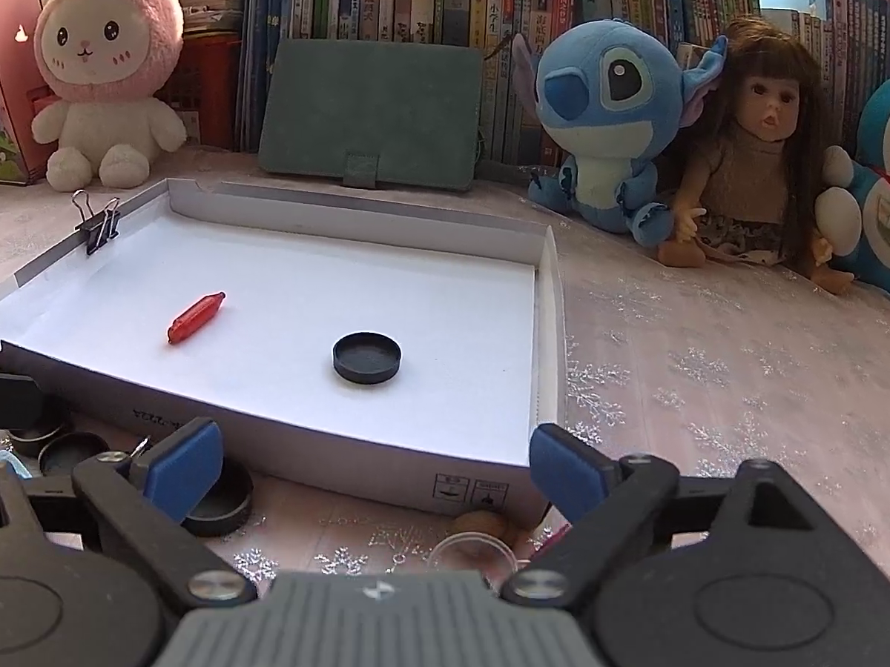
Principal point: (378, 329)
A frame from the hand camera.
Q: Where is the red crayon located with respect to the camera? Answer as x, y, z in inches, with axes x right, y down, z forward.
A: -3.9, 0.5, 11.6
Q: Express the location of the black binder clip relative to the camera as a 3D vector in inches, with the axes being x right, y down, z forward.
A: -7.5, -1.9, 13.5
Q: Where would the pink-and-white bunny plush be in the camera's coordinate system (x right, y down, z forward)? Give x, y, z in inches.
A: -10.2, -9.9, 17.4
